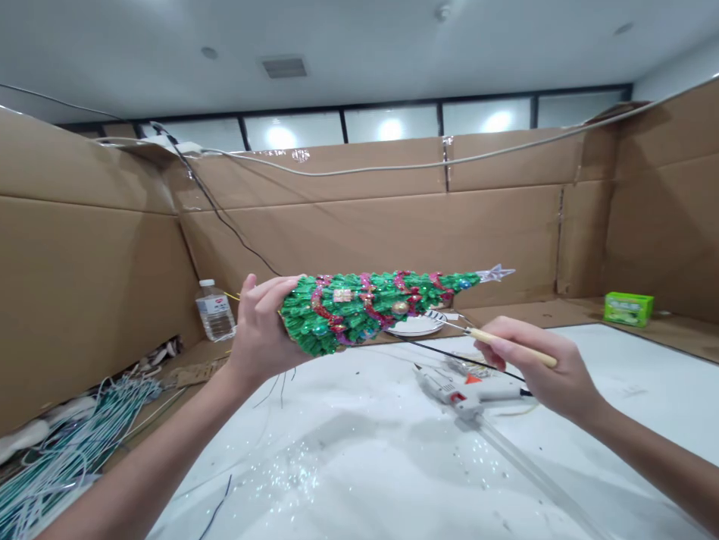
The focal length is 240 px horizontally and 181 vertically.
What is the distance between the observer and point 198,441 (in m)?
0.203

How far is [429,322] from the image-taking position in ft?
1.891

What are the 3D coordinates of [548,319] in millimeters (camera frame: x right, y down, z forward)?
(467, 163, 573)

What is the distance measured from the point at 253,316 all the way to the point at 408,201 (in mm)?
580

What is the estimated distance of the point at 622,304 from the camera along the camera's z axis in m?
0.515

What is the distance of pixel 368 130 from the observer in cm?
245.5

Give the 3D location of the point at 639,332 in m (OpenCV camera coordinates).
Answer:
(0.584, 0.172, 0.477)

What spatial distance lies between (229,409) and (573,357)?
0.966 ft

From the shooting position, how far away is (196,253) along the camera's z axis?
665mm

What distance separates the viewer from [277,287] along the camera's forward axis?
0.641 ft

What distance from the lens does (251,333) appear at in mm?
206

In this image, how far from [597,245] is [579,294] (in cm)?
19.7

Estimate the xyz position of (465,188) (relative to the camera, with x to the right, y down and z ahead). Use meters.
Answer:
(0.280, -0.286, 0.631)

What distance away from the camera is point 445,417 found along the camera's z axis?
0.311m

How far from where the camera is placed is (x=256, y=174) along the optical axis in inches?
24.26

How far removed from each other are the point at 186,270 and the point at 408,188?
65.4 cm

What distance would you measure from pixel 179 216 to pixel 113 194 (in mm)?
153

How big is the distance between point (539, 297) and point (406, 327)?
1.542 ft
